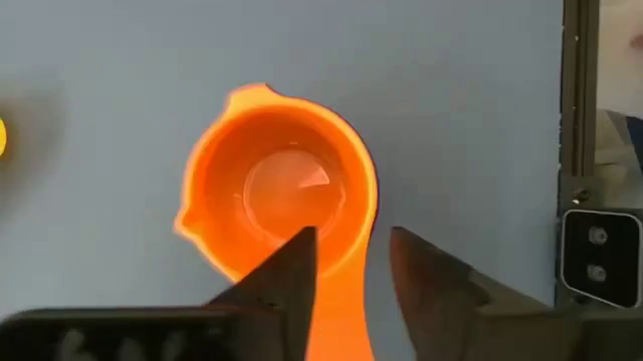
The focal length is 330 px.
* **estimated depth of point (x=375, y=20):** 0.190 m
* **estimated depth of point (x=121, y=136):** 0.194 m
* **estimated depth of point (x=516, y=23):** 0.185 m
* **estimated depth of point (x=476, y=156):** 0.186 m
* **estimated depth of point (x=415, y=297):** 0.082 m
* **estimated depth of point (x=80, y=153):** 0.195 m
